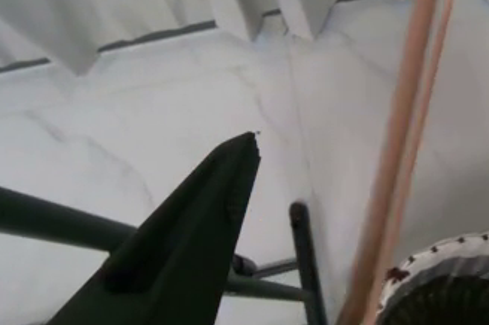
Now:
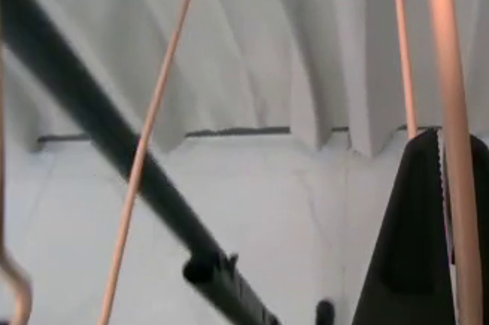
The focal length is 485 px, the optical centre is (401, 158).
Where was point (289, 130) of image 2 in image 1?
[215, 24]
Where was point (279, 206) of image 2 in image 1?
[225, 111]
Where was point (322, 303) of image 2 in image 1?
[294, 206]
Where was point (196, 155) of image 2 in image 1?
[117, 71]
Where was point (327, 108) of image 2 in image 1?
out of view
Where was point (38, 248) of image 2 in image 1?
out of view
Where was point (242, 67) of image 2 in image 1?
out of view
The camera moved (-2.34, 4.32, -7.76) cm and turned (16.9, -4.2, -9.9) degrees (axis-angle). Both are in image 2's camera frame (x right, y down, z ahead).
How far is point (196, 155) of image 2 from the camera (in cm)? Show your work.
In image 1: (117, 71)
Lens distortion: small
With the camera's turn undone = (117, 71) rotated by (-16.9, 4.2, 9.9) degrees = (174, 173)
Shift in x = 174 - 196 = -22 px
Pixels from centre = 174 - 401 = -227 px
Depth = (focal length * move right - pixels from centre * move ahead) / shift = (485 * (-2.34) - (-227) * (-7.76)) / (-22) = (-1134.9 - 1761.52) / (-22) = -2896.42 / (-22) = 131.7 cm
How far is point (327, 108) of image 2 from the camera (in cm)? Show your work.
In image 1: out of view, so can't triangulate
Depth ≈ 124.5 cm
